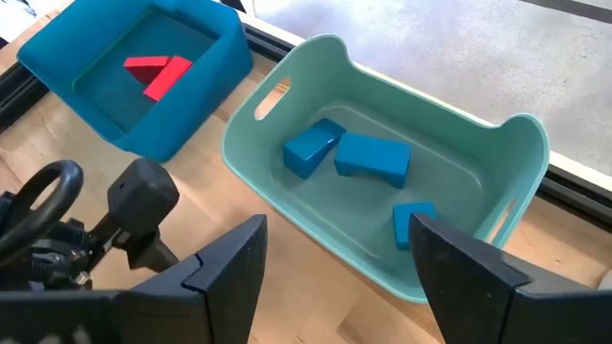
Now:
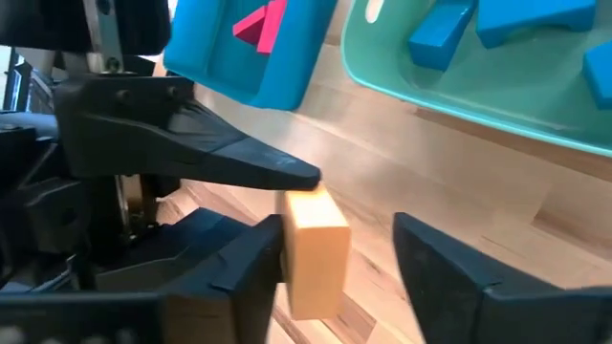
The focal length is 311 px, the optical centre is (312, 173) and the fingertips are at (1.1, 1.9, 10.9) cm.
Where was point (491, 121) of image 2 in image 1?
[321, 238]
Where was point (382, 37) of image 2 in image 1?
[263, 135]
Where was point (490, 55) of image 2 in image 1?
[339, 181]
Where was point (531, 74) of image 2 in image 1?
[362, 206]
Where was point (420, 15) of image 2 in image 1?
[298, 129]
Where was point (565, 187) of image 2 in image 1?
[365, 304]
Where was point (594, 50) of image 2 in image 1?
[399, 205]
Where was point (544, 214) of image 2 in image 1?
[347, 323]
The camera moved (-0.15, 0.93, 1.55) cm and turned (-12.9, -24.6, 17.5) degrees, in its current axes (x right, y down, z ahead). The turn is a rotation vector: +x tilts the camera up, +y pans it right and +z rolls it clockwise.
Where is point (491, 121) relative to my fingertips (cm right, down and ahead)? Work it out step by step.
In image 1: (321, 238)
Lens distortion: small
With the camera's turn undone = (321, 238) rotated by (12.9, 24.6, -17.5) degrees = (473, 142)
Disparity in y = 142 - 121 = 21 px
Pixels from centre = 142 - 173 = -31 px
Depth = (focal length × move down - pixels from centre × move ahead) / disparity = (311 × 0.93 - (-31) × 1.55) / 21 = (289.23 - (-48.05)) / 21 = 337.28 / 21 = 16.1 cm
Right of the camera = (x - centre x) × depth / focal length = (491 - 312) × 16.1 / 311 = 9.3 cm
Down from the camera = (y - centre y) × depth / focal length = (121 - 173) × 16.1 / 311 = -2.7 cm
From the fingertips = (right, down, depth) - fingertips = (9.3, -2.7, 16.1) - (1.1, 1.9, 10.9) = (8.2, -4.6, 5.2) cm
Is that point where the fingertips would close? no
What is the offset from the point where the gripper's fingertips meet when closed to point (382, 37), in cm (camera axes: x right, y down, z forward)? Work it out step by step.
In image 1: (263, 135)
Lens distortion: small
With the camera's turn undone = (263, 135) rotated by (12.9, 24.6, -17.5) degrees = (377, 56)
Disparity in y = 56 - 37 = 19 px
Pixels from centre = 56 - 173 = -117 px
Depth = (focal length × move down - pixels from centre × move ahead) / disparity = (311 × 0.93 - (-117) × 1.55) / 19 = (289.23 - (-181.35)) / 19 = 470.58 / 19 = 24.8 cm
Right of the camera = (x - centre x) × depth / focal length = (382 - 312) × 24.8 / 311 = 5.6 cm
Down from the camera = (y - centre y) × depth / focal length = (37 - 173) × 24.8 / 311 = -10.8 cm
From the fingertips = (right, down, depth) - fingertips = (5.6, -10.8, 24.8) - (1.1, 1.9, 10.9) = (4.5, -12.7, 13.9) cm
Is that point where the fingertips would close? no
